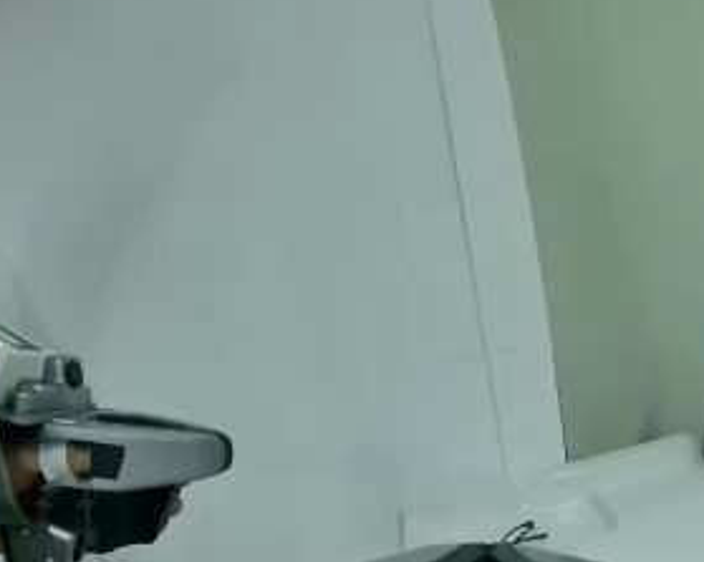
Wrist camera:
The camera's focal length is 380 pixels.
| the spot at pixel x=364, y=409 depth from viewpoint (inches) | 21.7 |
| depth of the spot at pixel x=528, y=444 (inches) | 18.8 |
| distance between the spot at pixel x=692, y=56 and the spot at pixel x=528, y=444 (inches) | 35.1 |
| viewer distance to the spot at pixel x=445, y=152 (inches) | 21.2 |
| distance between the spot at pixel x=230, y=147 and the spot at pixel x=445, y=152 (inches) | 13.2 |
| measured distance the spot at pixel x=606, y=401 to the spot at pixel x=500, y=56 (inches) | 24.9 |
| farther one between the spot at pixel x=500, y=56 and the spot at pixel x=230, y=147 | spot at pixel x=230, y=147 |
| the spot at pixel x=692, y=56 depth estimate (inches) | 22.6 |
